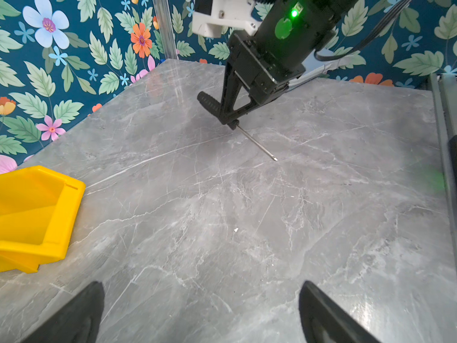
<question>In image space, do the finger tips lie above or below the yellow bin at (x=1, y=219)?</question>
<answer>below</answer>
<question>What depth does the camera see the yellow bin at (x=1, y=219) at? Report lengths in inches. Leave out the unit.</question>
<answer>13.7</answer>
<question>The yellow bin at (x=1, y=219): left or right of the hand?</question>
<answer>left</answer>
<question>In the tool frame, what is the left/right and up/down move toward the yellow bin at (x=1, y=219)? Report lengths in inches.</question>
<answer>left by 13.9, down by 5.1</answer>
